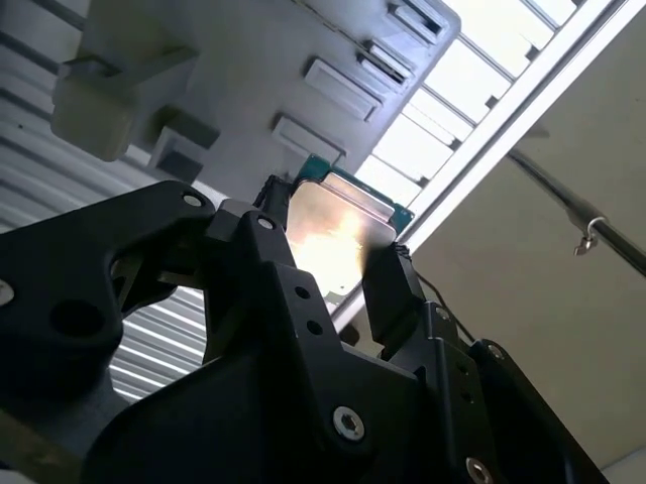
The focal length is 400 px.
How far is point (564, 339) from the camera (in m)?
1.592
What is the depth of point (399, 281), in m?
0.131
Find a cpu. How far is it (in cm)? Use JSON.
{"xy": [339, 237], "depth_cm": 14.4}
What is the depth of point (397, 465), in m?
0.066
